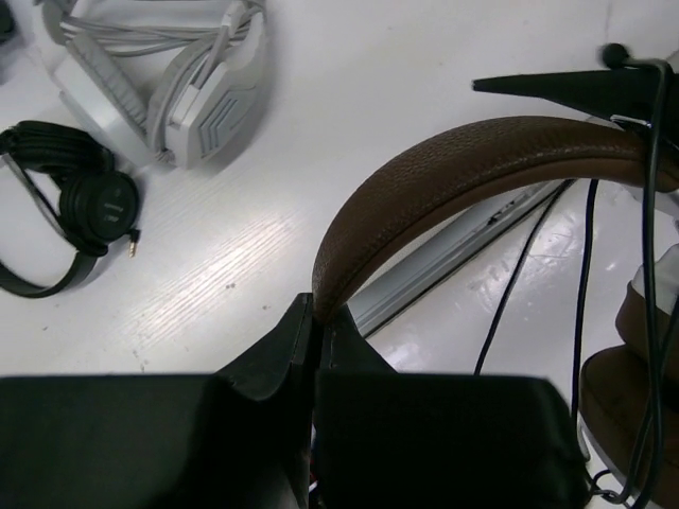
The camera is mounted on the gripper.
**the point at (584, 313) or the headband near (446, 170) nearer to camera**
The headband near (446, 170)

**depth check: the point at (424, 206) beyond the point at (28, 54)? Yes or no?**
No

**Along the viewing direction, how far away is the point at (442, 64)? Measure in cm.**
Approximately 42.3cm

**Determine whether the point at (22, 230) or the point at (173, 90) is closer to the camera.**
The point at (173, 90)

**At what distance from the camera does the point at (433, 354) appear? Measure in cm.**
Approximately 42.8cm

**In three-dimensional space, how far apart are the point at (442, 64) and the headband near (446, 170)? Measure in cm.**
Approximately 37.8cm

